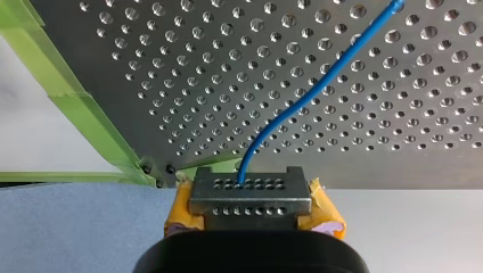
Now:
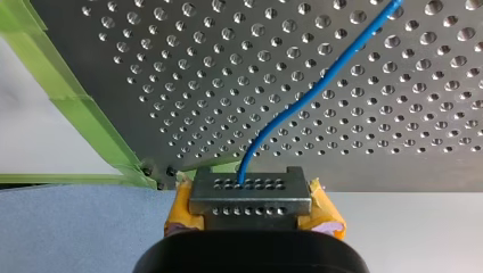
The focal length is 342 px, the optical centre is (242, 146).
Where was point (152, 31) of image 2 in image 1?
[150, 26]
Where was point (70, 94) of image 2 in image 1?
[68, 91]
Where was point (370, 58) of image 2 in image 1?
[371, 53]
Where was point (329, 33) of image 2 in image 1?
[329, 28]
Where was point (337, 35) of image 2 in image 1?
[337, 30]
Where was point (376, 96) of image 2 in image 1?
[376, 91]
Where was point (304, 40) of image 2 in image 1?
[304, 35]
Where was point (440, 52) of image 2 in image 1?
[441, 47]
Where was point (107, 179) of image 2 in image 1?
[107, 177]
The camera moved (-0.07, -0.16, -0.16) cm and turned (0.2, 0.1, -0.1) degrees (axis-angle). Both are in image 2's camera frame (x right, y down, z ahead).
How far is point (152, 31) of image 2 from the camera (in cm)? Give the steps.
Same point in image 1: (150, 26)
Lens distortion: small
Corrected for the turn = (150, 26) rotated by (-0.2, -0.1, 0.1) degrees = (150, 27)
Parallax in y = 27 - 31 = -4 px, too small to triangulate
Depth by eye ≈ 23.5 cm
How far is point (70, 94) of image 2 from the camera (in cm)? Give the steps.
Same point in image 1: (68, 91)
Lens distortion: small
Corrected for the turn = (68, 91) rotated by (-0.2, -0.1, 0.1) degrees = (67, 92)
Parallax in x = 67 - 70 = -3 px, too small to triangulate
Depth by eye ≈ 30.1 cm
